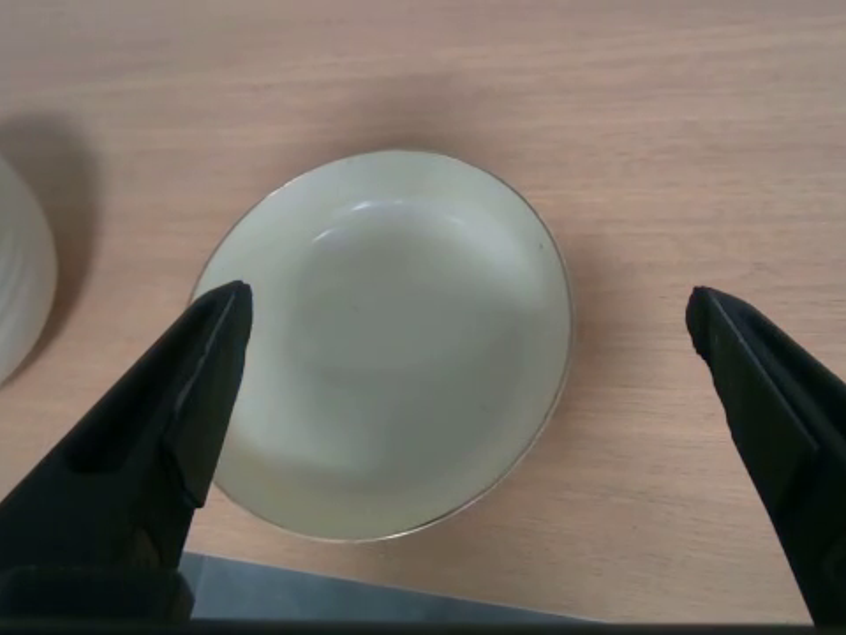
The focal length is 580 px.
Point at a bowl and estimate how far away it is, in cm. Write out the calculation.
Location: (395, 258)
Endpoints: (366, 155), (409, 531)
Size in the image = sqrt((409 - 366)^2 + (531 - 155)^2) = 378 px
Physical size ≈ 13.9 cm
Distance = focal length * physical size / size in the image = 580 * 13.9 / 378 = 21.3 cm
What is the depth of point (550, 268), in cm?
20.6
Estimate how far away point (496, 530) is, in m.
0.173
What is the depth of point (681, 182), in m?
0.209
